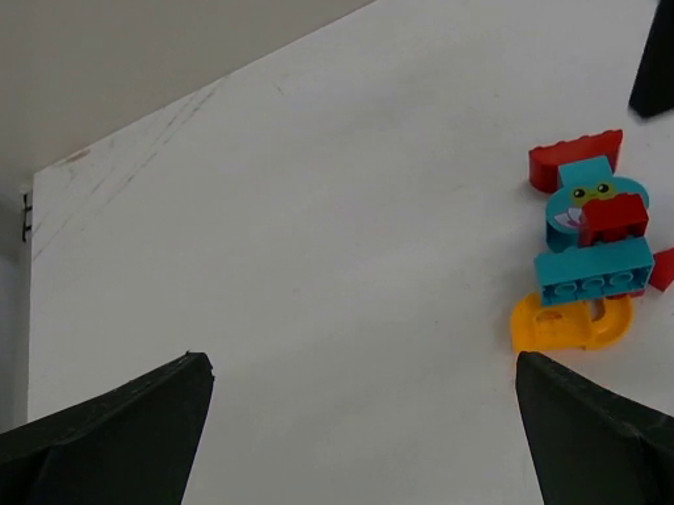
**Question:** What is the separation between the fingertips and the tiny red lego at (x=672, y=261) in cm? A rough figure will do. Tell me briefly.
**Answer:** Straight-line range from the fingertips to the tiny red lego at (x=672, y=261): 26cm.

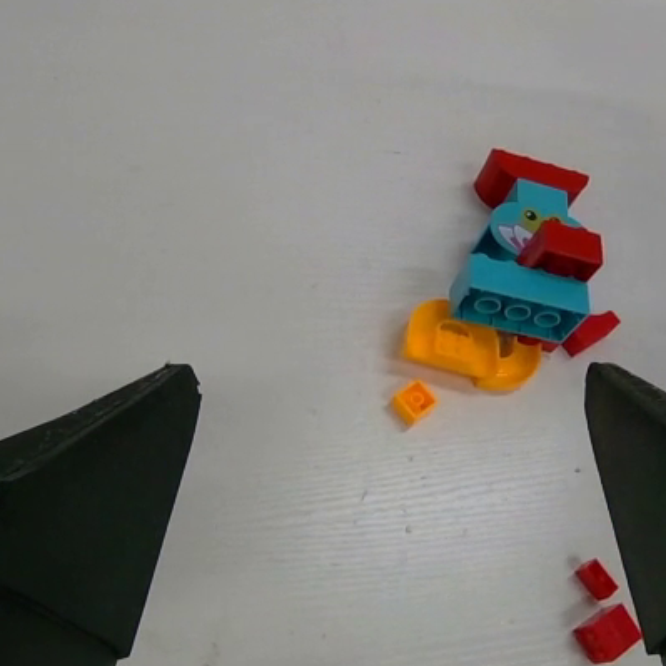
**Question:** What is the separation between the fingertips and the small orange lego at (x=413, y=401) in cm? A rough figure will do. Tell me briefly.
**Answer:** Straight-line range from the fingertips to the small orange lego at (x=413, y=401): 16cm.

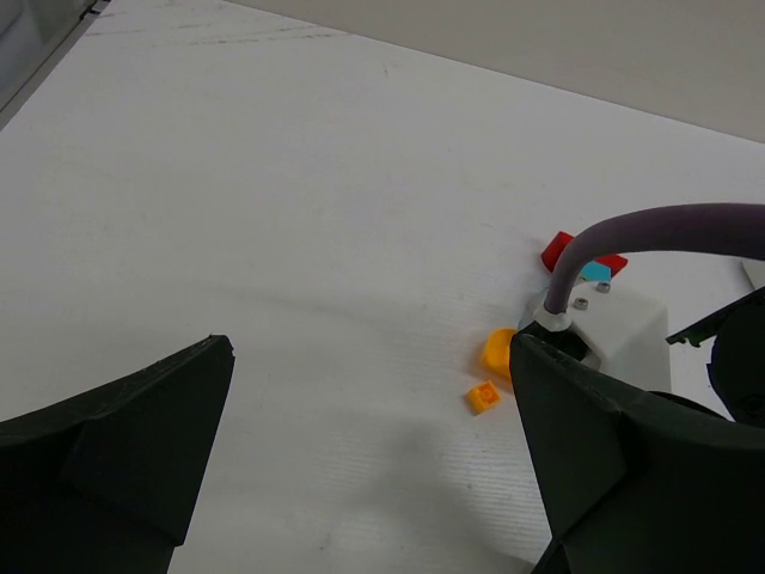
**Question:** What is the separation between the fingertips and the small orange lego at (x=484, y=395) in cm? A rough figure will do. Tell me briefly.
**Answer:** Straight-line range from the fingertips to the small orange lego at (x=484, y=395): 19cm.

